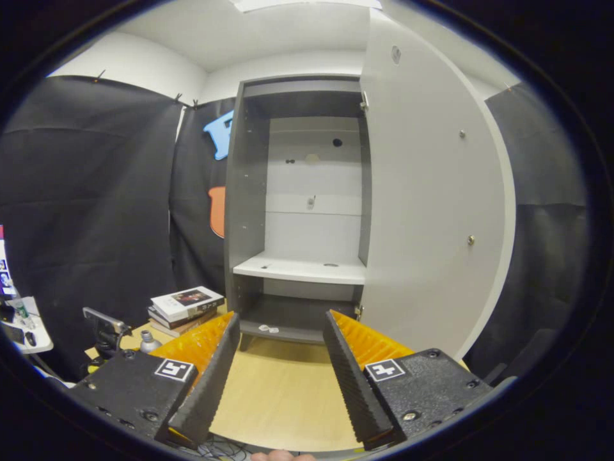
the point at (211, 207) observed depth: 101.7 cm.
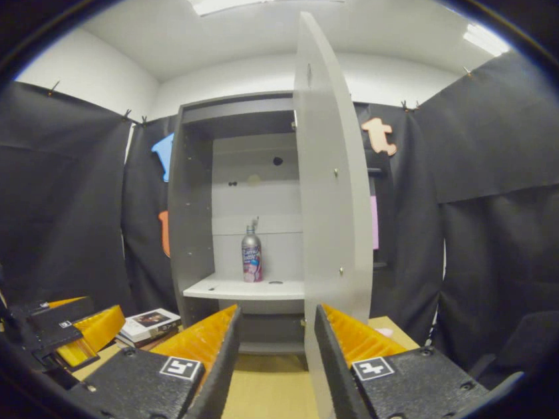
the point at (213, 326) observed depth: 10.7 cm.
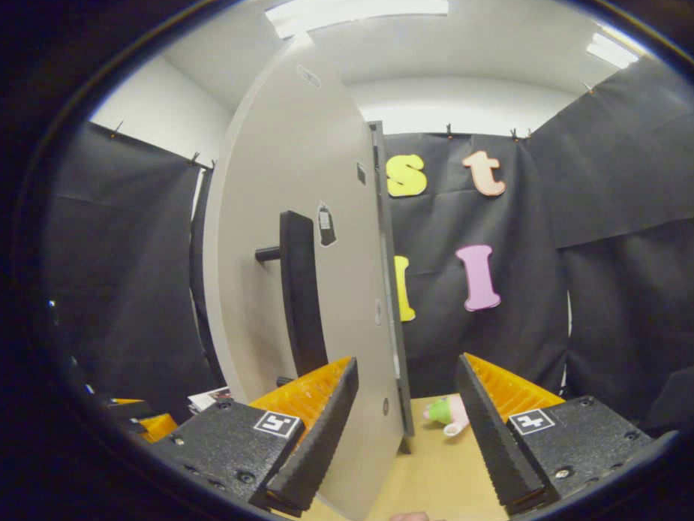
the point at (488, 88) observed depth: 110.6 cm.
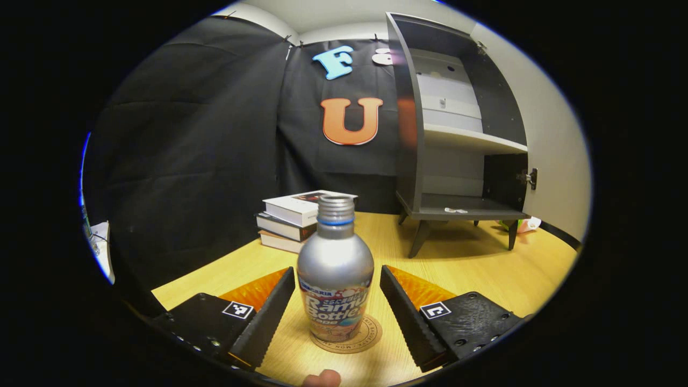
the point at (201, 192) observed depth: 54.4 cm.
